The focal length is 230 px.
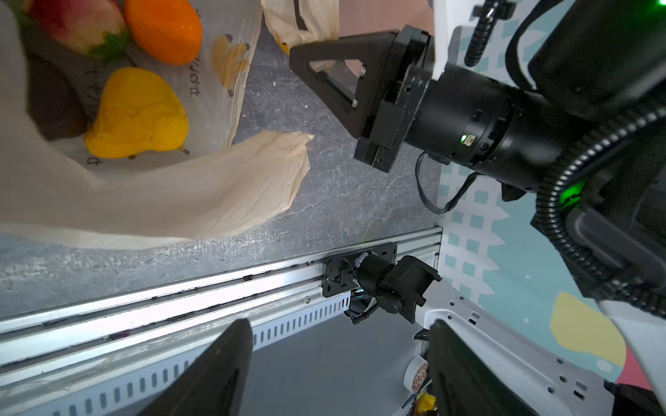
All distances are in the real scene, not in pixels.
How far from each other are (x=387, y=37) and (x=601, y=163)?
0.135 meters

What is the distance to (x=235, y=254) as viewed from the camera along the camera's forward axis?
31.7 cm

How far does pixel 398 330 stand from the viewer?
61.2 cm

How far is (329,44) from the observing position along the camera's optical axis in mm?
164

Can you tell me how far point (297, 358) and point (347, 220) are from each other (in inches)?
9.77

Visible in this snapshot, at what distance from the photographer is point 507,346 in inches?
11.21

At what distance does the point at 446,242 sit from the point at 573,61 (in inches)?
23.50

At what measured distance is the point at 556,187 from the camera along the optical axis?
13.5 centimetres

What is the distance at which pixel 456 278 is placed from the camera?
25.22 inches

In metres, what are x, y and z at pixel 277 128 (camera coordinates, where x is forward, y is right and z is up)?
(0.324, -0.080, 0.097)

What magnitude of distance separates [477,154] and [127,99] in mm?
276

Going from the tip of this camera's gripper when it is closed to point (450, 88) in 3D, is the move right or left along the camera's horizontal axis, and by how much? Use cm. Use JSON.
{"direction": "right", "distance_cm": 7.4}

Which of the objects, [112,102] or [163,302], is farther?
[163,302]

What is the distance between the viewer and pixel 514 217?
0.521 m

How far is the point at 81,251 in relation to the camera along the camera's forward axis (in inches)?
8.83

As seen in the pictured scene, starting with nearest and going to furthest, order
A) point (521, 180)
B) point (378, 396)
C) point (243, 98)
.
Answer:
point (521, 180)
point (243, 98)
point (378, 396)

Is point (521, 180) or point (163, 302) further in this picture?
point (163, 302)

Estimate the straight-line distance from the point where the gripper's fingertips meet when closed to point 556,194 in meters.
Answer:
0.147

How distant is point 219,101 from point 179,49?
0.061 meters

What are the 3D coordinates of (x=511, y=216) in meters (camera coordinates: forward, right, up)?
(0.526, 0.399, -0.029)

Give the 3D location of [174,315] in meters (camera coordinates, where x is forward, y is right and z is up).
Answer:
(0.284, -0.195, -0.129)

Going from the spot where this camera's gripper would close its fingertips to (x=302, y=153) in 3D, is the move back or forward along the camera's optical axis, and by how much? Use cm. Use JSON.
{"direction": "forward", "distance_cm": 10.6}

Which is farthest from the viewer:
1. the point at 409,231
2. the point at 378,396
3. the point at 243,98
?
the point at 378,396

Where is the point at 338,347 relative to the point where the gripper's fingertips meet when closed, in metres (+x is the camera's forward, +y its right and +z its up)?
(0.381, 0.007, -0.227)

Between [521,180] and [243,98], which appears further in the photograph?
[243,98]

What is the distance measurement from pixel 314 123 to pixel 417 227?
37.8 cm

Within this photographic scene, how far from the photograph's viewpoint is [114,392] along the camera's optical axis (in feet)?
0.845
